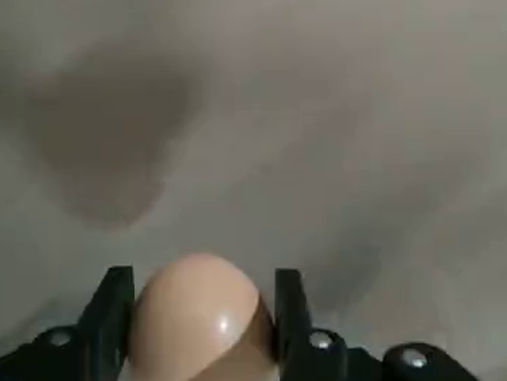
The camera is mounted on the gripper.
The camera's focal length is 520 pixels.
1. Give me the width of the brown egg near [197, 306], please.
0.036 m
